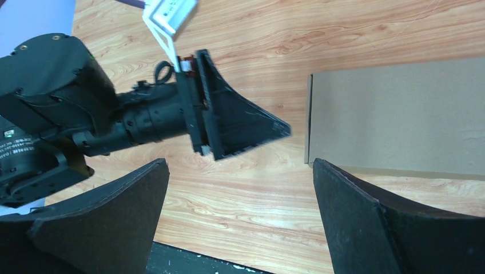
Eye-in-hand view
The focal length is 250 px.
the box seen at (396, 115) distance to camera = 0.301 m
the box seen at (396, 115) offset from gripper (L/R) = right 0.199 m
